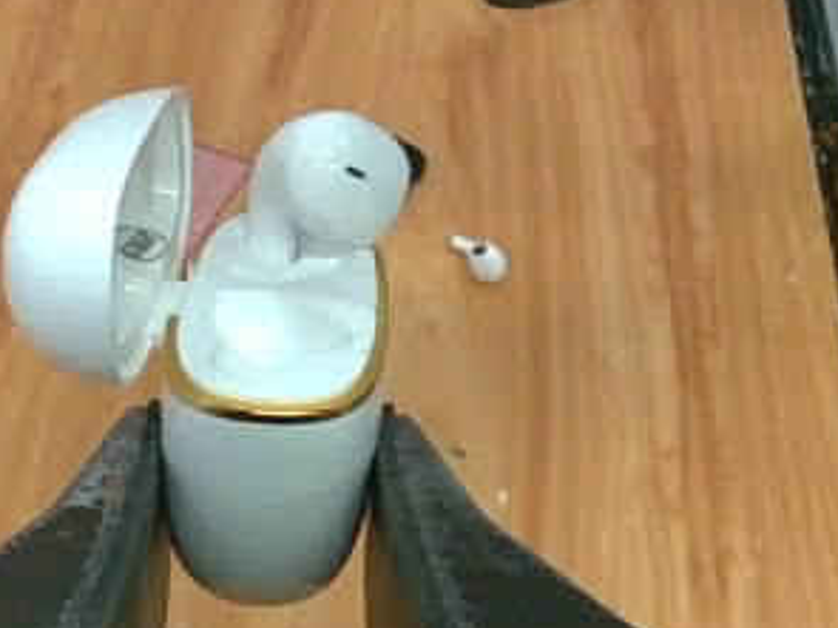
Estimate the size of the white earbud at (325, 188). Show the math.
Physical size ≈ 1.6 cm
Endpoints: (251, 188), (407, 188)
Apparent size = 407 − 251 = 156 px
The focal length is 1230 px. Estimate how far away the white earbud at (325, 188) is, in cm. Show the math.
Depth = focal length × physical size ÷ apparent size = 1230 × 1.6 ÷ 156 = 12.6 cm
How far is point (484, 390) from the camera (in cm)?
50.1
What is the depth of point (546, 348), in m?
0.511
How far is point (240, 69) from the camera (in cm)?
63.5
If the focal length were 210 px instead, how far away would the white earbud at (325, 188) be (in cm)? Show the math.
Depth = focal length × physical size ÷ apparent size = 210 × 1.6 ÷ 156 = 2.2 cm
